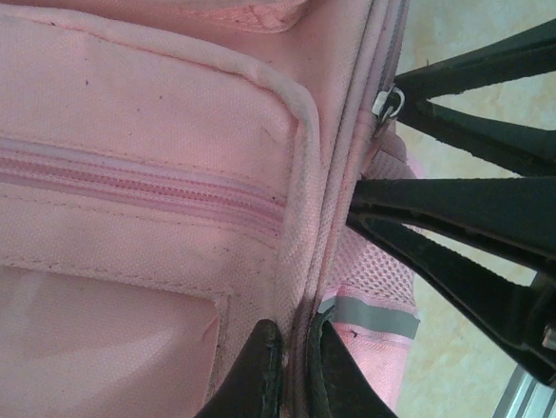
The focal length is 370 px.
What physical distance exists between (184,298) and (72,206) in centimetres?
5.2

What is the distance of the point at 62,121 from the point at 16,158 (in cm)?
2.0

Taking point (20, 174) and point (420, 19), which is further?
point (420, 19)

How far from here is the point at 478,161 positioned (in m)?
0.31

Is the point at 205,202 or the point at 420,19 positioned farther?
the point at 420,19

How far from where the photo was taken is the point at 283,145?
0.416 feet

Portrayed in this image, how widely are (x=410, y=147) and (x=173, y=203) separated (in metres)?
0.20

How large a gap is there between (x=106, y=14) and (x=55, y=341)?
0.13 meters

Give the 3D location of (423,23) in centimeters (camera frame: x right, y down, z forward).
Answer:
(12.0, -15.2, 30.4)

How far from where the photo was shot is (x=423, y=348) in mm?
269

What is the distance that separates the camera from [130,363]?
5.58 inches

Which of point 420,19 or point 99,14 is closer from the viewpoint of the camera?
point 99,14

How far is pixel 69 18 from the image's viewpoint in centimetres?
13.7

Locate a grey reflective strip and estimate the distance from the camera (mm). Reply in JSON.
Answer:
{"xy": [378, 316], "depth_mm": 129}

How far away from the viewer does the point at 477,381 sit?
288mm

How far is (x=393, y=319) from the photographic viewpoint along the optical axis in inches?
5.13

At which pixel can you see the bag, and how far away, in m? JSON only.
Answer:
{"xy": [126, 205], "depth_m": 0.135}

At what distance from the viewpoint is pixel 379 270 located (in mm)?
131

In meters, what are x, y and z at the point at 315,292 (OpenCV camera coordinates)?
(0.009, 0.021, 0.094)
